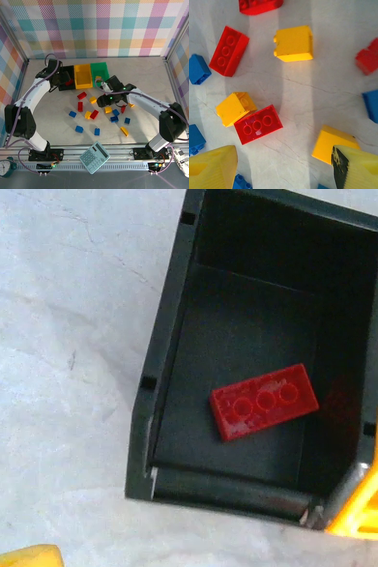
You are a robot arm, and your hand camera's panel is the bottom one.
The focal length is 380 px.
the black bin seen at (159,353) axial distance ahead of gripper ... 4 inches
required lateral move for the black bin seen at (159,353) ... Left
